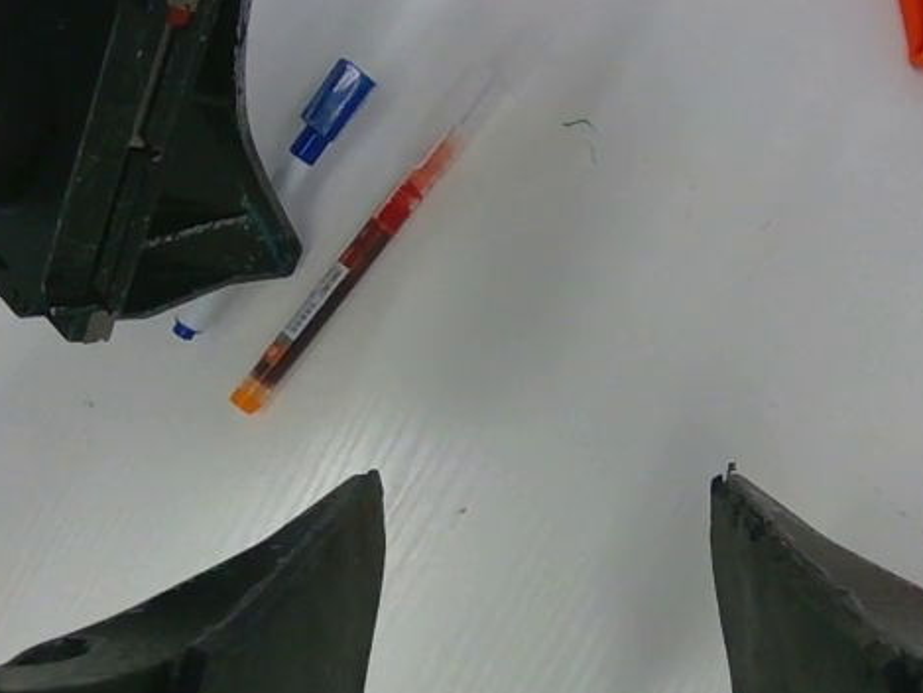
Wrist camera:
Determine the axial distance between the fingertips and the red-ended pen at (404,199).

Around 15.3 cm forward.

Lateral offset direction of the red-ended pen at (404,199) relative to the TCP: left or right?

From what I can see, left.

